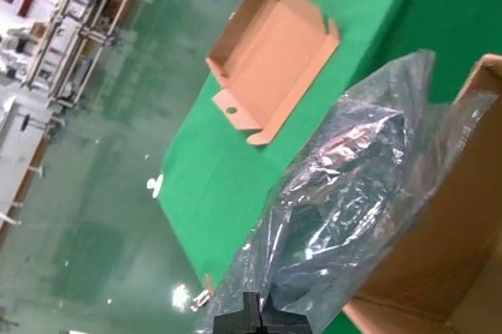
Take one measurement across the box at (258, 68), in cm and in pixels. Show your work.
Actual span ≈ 29.5 cm
Edge pixels: (225, 116), (306, 0)
Apparent span = √((306 - 225)² + (116 - 0)²) = 141 px
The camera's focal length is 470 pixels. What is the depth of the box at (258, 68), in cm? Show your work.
Depth = focal length · actual span / apparent span = 470 · 29.5 / 141 = 98.3 cm
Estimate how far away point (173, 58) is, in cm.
456.9
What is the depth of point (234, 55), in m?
1.215
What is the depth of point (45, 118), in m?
7.809
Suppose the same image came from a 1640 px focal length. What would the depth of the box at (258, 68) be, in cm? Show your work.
Depth = focal length · actual span / apparent span = 1640 · 29.5 / 141 = 343.1 cm
